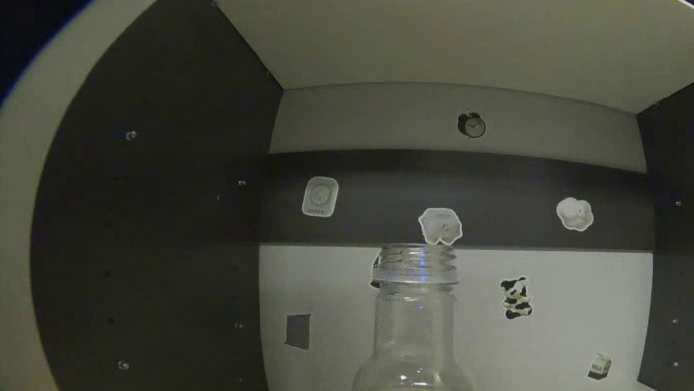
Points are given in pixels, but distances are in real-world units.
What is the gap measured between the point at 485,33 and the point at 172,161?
11.59 inches

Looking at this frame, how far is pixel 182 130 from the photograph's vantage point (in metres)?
0.22

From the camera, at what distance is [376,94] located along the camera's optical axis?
358 millimetres

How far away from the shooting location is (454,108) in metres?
0.34

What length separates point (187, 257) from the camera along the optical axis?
223mm

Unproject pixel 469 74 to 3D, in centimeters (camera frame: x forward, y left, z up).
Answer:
(33.0, -12.9, 16.8)

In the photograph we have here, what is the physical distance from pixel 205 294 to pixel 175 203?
8.9 cm

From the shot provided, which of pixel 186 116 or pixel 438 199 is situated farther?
pixel 438 199

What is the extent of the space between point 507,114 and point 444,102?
0.07 m

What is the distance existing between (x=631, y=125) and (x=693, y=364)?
357 mm

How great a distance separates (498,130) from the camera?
1.055 ft

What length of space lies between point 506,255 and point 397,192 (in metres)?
0.13

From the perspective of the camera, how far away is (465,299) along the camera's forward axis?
11.08 inches

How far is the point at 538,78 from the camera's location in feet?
1.00

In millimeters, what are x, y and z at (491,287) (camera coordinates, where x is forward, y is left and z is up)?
(280, -143, -102)

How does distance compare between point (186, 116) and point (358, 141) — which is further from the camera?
point (358, 141)

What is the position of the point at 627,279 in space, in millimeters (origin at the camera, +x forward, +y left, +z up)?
(250, -322, -94)

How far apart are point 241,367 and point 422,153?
1.016 feet

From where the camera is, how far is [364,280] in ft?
1.00

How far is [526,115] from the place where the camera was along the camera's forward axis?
12.67 inches

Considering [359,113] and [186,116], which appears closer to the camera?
[186,116]
